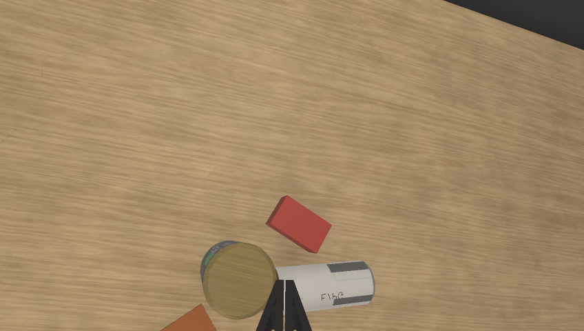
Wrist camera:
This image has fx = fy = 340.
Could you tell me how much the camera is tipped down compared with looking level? ~70 degrees
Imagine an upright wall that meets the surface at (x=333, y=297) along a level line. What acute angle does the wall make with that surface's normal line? ~22 degrees
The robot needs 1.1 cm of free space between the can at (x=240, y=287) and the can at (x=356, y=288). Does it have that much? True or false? False
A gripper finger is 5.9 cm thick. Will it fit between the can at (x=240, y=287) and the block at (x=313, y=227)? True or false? False
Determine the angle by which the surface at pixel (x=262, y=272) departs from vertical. ~90 degrees
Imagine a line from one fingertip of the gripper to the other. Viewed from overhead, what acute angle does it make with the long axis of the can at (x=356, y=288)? ~4 degrees
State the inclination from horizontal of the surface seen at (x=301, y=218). ~0 degrees
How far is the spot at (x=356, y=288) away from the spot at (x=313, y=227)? ~8.7 cm
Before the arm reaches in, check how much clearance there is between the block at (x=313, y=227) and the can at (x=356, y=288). ~1.3 cm
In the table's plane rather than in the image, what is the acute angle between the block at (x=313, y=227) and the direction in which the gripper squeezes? ~31 degrees
